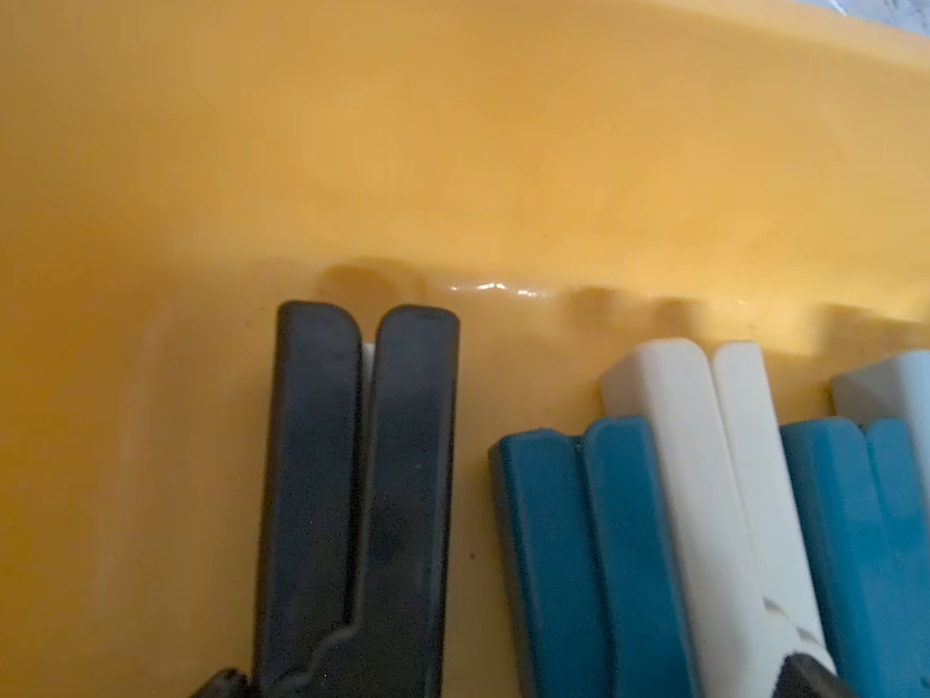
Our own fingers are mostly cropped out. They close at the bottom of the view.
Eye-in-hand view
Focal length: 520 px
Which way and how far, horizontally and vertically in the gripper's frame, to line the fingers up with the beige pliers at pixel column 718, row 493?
right 0.044m, up 0.024m
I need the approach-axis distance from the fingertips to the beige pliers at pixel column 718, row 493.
0.024m
